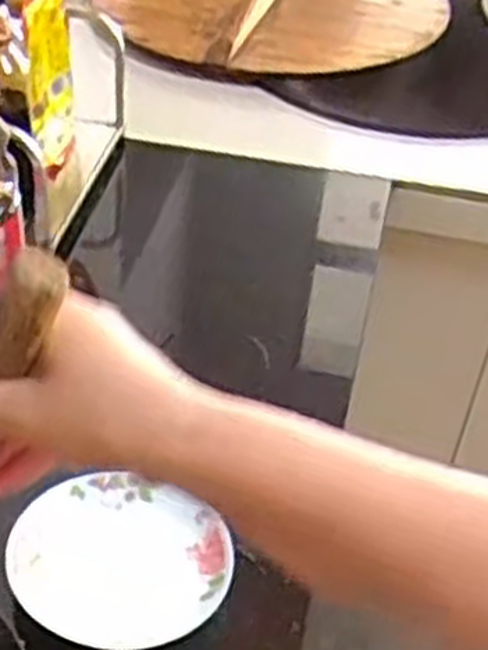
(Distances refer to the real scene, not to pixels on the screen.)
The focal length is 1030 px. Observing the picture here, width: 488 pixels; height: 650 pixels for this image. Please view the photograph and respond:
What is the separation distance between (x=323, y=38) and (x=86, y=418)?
4.208 ft

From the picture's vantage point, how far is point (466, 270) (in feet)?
4.688

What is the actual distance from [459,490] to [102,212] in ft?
3.569

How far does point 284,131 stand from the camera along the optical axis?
4.637 ft

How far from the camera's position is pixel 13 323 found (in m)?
0.410

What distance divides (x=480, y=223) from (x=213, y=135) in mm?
355

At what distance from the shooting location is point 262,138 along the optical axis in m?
1.388

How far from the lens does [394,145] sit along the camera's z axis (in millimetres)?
1394

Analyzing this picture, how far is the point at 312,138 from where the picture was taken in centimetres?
141.6

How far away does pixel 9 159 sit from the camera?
39.69 inches

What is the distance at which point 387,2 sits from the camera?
66.17 inches

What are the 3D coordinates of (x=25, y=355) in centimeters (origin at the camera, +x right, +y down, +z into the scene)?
(-8.9, 1.3, 42.0)

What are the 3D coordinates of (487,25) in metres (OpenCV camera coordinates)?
(0.354, -0.430, 1.637)

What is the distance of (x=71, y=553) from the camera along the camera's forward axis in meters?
0.800

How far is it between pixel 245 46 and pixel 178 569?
95.4 cm

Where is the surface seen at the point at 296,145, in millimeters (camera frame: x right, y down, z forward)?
(65, -225, 1387)
